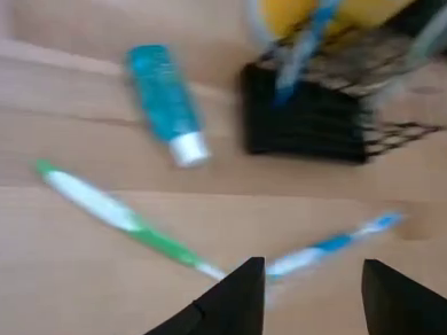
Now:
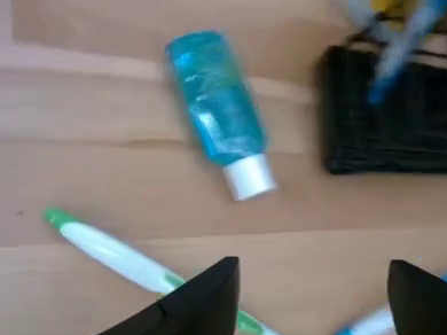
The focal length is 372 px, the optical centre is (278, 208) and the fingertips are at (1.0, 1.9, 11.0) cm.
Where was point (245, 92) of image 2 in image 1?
[185, 90]
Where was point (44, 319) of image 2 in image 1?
[33, 242]
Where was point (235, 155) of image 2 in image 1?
[177, 132]
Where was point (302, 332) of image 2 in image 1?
[228, 265]
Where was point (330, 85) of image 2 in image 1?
[247, 91]
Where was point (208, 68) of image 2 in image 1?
[157, 70]
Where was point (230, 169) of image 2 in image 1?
[173, 142]
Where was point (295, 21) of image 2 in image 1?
[219, 43]
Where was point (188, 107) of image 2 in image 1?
[143, 97]
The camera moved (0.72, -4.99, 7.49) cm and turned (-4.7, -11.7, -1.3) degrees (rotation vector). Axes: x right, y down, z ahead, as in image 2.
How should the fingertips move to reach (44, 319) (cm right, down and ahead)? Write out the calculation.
In image 1: (33, 242)
Lens distortion: small
With the camera's turn undone = (33, 242) rotated by (4.7, 11.7, 1.3) degrees = (131, 205)
Disparity in y = 205 - 319 = -114 px
Pixels from centre = 205 - 208 = -3 px
Depth = (focal length * move down - pixels from centre * move ahead) / disparity = (372 * (-4.99) - (-3) * 7.49) / (-114) = (-1856.28 - (-22.47)) / (-114) = -1833.81 / (-114) = 16.1 cm
Right of the camera ≈ -10.3 cm
Down from the camera ≈ 4.8 cm
From the fingertips = (right, down, depth) - fingertips = (-10.3, 4.8, 16.1) - (1.0, 1.9, 11.0) = (-11.3, 2.9, 5.1) cm
Between the fingers? no
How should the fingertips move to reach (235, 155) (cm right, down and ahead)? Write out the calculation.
In image 1: (177, 132)
Lens distortion: small
With the camera's turn undone = (177, 132) rotated by (4.7, 11.7, 1.3) degrees = (256, 101)
Disparity in y = 101 - 155 = -54 px
Pixels from centre = 101 - 208 = -107 px
Depth = (focal length * move down - pixels from centre * move ahead) / disparity = (372 * (-4.99) - (-107) * 7.49) / (-54) = (-1856.28 - (-801.43)) / (-54) = -1054.85 / (-54) = 19.5 cm
Right of the camera = (x - centre x) * depth / focal length = (235 - 278) * 19.5 / 372 = -2.3 cm
Down from the camera = (y - centre y) * depth / focal length = (155 - 208) * 19.5 / 372 = -2.8 cm
From the fingertips = (right, down, depth) - fingertips = (-2.3, -2.8, 19.5) - (1.0, 1.9, 11.0) = (-3.3, -4.7, 8.5) cm
Between the fingers? no
